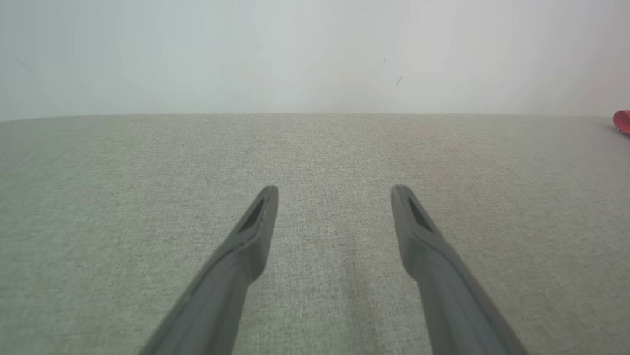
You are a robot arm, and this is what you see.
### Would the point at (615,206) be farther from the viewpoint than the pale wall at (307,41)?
no

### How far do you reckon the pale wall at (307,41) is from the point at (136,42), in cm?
25.9 centimeters

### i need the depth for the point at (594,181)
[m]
0.234 meters, roughly.

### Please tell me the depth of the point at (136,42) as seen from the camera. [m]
I'd say 0.429 meters.

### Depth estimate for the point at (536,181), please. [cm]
About 23.0 centimeters from the camera.

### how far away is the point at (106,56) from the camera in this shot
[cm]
43.2 centimeters.

